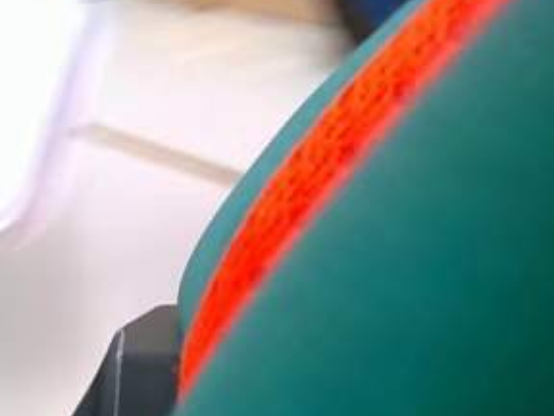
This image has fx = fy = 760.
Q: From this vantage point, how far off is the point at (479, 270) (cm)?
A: 5.5
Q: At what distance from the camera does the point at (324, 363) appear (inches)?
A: 2.3
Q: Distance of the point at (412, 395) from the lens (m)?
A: 0.054
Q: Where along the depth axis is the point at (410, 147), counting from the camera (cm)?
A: 6.2
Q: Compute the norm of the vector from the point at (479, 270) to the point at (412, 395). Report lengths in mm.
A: 10
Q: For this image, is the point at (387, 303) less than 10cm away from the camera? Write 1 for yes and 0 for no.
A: 1
